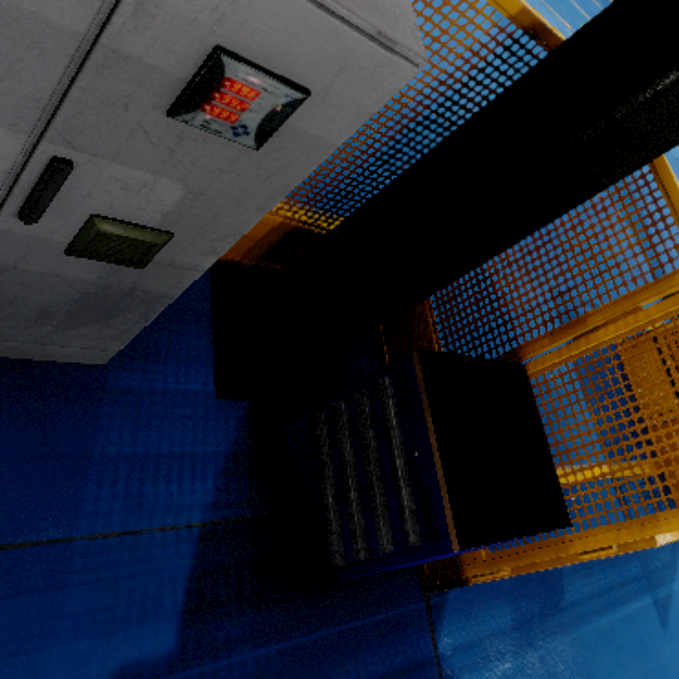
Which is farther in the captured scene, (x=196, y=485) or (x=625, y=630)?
(x=625, y=630)

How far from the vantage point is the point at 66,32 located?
49.4 inches

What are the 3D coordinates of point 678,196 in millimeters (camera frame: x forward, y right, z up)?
(2557, 1641, 690)

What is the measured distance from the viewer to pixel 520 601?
4097mm

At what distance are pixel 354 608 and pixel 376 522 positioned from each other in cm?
102

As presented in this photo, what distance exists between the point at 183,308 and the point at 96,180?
1.70 m

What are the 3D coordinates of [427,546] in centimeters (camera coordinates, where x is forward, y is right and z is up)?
(235, 36, -78)

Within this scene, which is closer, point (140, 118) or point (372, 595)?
point (140, 118)

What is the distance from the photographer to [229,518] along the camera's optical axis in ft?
10.2

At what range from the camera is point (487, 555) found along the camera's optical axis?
10.8 ft

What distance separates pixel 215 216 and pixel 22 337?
1103mm

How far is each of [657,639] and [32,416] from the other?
5037mm

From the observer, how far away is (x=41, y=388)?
2811 mm

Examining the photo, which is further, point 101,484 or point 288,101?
point 101,484

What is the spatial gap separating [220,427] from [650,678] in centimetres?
405

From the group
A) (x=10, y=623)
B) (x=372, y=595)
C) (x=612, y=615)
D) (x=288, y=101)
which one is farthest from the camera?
(x=612, y=615)

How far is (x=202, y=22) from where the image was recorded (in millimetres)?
1255

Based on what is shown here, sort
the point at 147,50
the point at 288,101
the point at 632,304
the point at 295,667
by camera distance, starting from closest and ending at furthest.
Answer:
the point at 147,50
the point at 288,101
the point at 632,304
the point at 295,667

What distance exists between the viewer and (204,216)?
6.33 ft

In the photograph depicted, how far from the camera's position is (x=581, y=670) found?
4.20 m

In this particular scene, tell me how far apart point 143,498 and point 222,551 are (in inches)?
17.7

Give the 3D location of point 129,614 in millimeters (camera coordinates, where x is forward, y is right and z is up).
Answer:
(2703, -818, -1088)

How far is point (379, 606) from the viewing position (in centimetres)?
342
